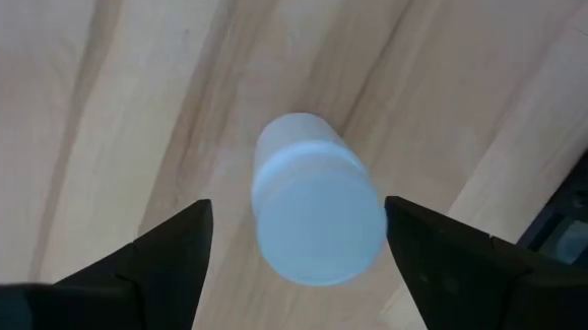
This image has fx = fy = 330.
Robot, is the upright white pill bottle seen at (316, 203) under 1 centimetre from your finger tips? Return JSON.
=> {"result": false}
